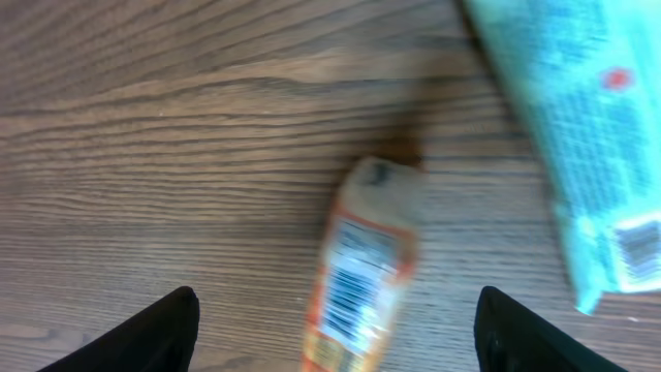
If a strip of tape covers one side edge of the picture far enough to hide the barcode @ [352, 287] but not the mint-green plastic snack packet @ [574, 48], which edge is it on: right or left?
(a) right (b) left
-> b
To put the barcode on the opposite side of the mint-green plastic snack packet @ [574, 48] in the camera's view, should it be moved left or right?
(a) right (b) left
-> a
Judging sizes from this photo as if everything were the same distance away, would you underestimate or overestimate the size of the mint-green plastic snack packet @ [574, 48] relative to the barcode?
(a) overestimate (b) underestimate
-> a
